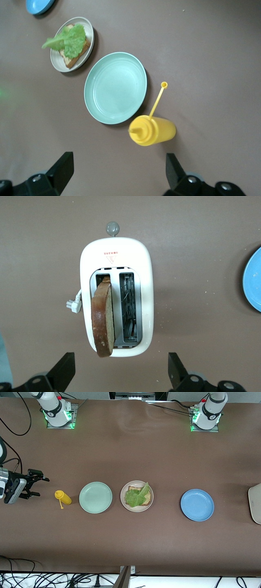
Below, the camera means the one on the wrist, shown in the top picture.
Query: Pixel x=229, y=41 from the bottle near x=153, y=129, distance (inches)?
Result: 11 inches
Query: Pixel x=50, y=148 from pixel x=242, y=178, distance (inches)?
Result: 21 inches
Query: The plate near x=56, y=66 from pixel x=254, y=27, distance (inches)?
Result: 22 inches
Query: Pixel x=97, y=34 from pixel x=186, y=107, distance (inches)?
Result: 15 inches
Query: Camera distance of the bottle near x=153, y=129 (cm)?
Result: 23 centimetres
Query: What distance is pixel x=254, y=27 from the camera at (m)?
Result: 0.32 metres
